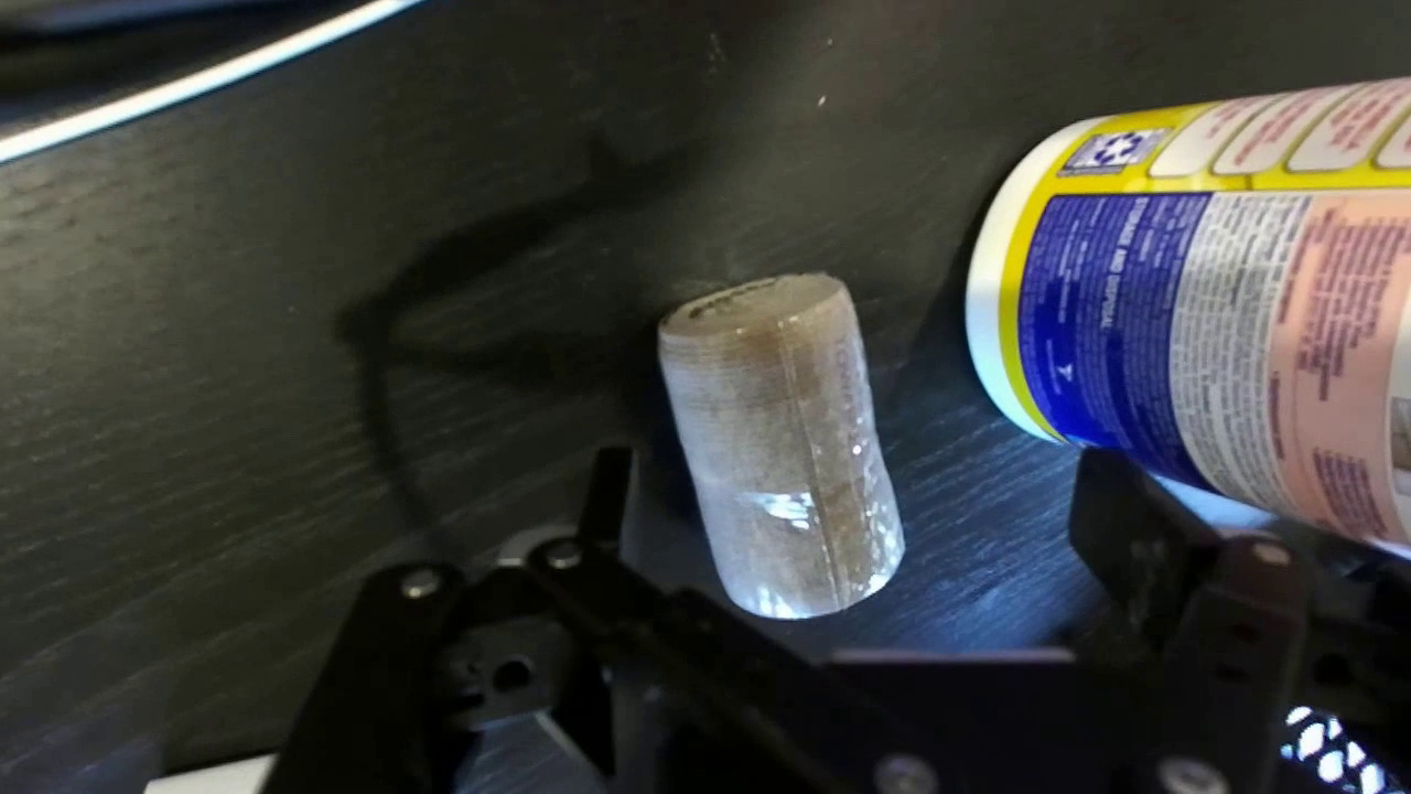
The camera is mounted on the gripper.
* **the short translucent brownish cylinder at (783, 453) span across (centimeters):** 4.8
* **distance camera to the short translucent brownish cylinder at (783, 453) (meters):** 0.191
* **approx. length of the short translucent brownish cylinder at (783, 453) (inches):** 3.4
